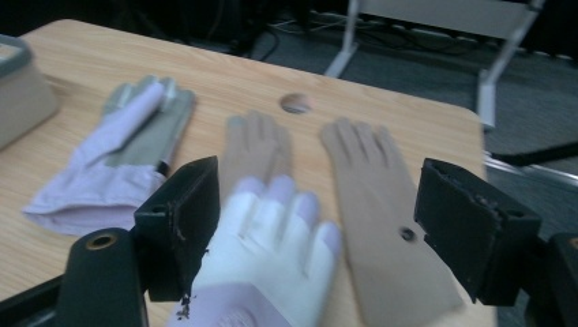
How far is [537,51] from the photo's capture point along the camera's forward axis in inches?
78.75

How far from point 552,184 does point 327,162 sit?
4.511 ft

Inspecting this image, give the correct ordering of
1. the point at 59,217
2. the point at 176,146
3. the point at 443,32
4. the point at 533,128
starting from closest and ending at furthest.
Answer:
the point at 59,217
the point at 176,146
the point at 533,128
the point at 443,32

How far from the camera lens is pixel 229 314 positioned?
19.7 cm

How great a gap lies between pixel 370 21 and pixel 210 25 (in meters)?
1.002

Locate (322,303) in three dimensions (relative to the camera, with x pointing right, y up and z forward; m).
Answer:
(0.025, -0.104, 0.219)

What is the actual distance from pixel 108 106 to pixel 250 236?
11.21 inches

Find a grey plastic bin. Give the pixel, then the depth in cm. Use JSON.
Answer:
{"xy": [21, 82], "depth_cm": 34.8}

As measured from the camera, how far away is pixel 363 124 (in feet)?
1.266

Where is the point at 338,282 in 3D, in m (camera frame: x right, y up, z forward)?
(0.044, -0.105, 0.258)

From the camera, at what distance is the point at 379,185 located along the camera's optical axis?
31.4 centimetres

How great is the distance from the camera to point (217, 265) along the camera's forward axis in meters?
0.221

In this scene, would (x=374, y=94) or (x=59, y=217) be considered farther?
(x=374, y=94)

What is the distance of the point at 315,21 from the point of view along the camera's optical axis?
1863mm

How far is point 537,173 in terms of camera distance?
126.7cm

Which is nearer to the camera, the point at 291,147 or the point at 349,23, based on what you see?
the point at 291,147

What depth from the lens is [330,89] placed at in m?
0.453

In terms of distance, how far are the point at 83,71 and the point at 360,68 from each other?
1.421 metres
